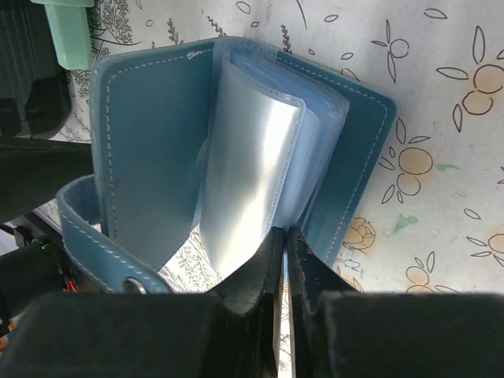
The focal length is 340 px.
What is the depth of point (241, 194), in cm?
14.2
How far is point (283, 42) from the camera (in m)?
0.145
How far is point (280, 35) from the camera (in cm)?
14.5
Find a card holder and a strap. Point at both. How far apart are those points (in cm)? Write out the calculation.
Card holder: pixel (222, 153), depth: about 14.4 cm
Strap: pixel (101, 259), depth: about 9.6 cm
Gap across the image: about 4.4 cm
Depth gap = 14.4 - 9.6 = 4.8 cm
Straight-line distance = sqrt(gap across the image^2 + depth gap^2) = sqrt(4.4^2 + 4.8^2) = 6.5 cm
